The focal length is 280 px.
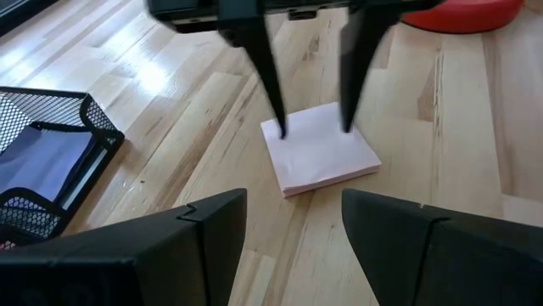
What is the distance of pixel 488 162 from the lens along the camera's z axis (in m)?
0.209

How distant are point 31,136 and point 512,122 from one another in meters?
0.440

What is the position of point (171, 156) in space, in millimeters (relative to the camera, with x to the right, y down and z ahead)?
(-90, 1, 243)

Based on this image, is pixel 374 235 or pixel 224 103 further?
pixel 224 103

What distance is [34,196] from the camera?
0.598 ft

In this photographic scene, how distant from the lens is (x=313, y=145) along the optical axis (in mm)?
234

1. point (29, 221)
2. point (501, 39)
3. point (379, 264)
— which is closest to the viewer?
point (379, 264)

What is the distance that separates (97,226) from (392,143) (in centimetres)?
24.4

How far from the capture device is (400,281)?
0.076 m

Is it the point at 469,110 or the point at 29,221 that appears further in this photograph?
the point at 469,110

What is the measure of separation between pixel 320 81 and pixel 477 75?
0.496 feet

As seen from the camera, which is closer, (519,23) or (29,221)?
(29,221)

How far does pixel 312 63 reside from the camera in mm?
300

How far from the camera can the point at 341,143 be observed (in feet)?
0.760

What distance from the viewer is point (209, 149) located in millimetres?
244

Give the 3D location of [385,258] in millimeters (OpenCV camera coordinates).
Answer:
(34, 31, 83)

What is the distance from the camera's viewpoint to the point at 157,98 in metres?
0.292

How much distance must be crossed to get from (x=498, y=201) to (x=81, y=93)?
1.066ft

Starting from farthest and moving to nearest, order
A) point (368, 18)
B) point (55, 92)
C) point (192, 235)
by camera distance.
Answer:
point (55, 92)
point (368, 18)
point (192, 235)

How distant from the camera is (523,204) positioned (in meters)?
0.188

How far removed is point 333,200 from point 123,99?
244 millimetres

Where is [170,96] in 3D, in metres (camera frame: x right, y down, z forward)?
(-0.109, -0.062, 0.291)

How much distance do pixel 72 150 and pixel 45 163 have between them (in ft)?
0.080
